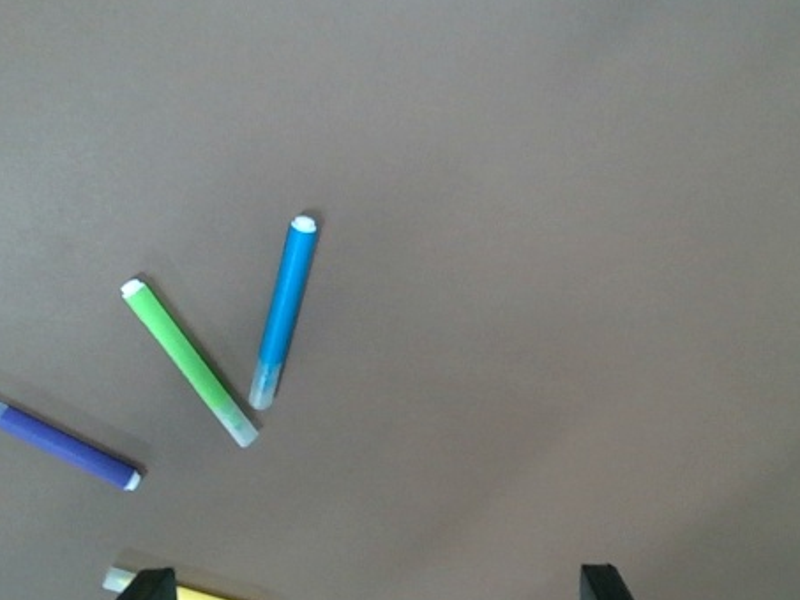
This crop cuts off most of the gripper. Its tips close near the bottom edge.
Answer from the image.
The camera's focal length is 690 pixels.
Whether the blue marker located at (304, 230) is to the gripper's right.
No
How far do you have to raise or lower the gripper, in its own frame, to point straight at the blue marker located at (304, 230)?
90 mm up.
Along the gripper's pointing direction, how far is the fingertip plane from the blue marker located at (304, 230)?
About 252 mm.
